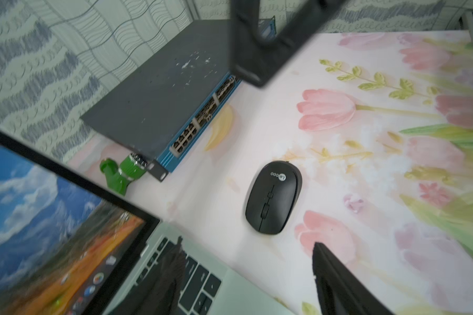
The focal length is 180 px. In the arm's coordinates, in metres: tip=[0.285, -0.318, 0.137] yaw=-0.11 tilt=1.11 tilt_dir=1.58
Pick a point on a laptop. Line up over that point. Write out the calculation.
Laptop: at (83, 245)
Spot straight below the gripper: (277, 272)
Error right in the picture ≈ -0.206 m
Error up in the picture ≈ 0.023 m
Picture right, in the arm's axes = (cos(yaw), sin(yaw)) = (cos(-0.11), sin(-0.11)) = (0.994, -0.110)
Picture up, in the arm's axes = (-sin(yaw), cos(yaw)) = (0.110, 0.994)
Move = error right × picture right + error up × picture up = -0.206 × (0.994, -0.110) + 0.023 × (0.110, 0.994) = (-0.202, 0.046) m
Target = tip + move = (0.285, -0.318) + (-0.202, 0.046) = (0.083, -0.272) m
Length of the move = √((-0.202)² + 0.046²) = 0.207 m
Lined up to begin with (within 0.02 m)? 0.207 ≥ 0.02, so no
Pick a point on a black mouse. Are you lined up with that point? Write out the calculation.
Black mouse: at (274, 195)
Spot straight below the gripper: (277, 272)
Error right in the picture ≈ 0.007 m
Error up in the picture ≈ 0.076 m
Picture right, in the arm's axes = (cos(yaw), sin(yaw)) = (cos(-0.11), sin(-0.11)) = (0.994, -0.110)
Picture up, in the arm's axes = (-sin(yaw), cos(yaw)) = (0.110, 0.994)
Move = error right × picture right + error up × picture up = 0.007 × (0.994, -0.110) + 0.076 × (0.110, 0.994) = (0.015, 0.075) m
Target = tip + move = (0.285, -0.318) + (0.015, 0.075) = (0.300, -0.243) m
Length of the move = √(0.015² + 0.075²) = 0.076 m
Lined up (within 0.02 m)? 0.076 ≥ 0.02, so no
